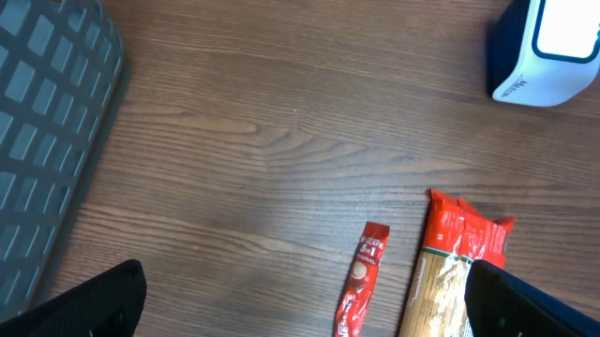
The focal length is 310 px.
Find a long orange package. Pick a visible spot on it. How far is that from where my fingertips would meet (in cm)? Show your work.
Where the fingertips would meet: pixel (298, 277), depth ≈ 9.5 cm
Long orange package: pixel (351, 315), depth ≈ 30.5 cm
Ahead = object depth − fingertip depth = 30.5 − 9.5 = 21.0 cm
Right of the fingertips ≈ 5.0 cm
Down from the fingertips ≈ 11.3 cm
Total distance = √(ahead² + right² + down²) = √(21.0² + 5.0² + 11.3²) = 24.4 cm
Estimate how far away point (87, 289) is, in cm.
7.2
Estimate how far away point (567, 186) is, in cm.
35.8
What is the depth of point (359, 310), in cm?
30.6
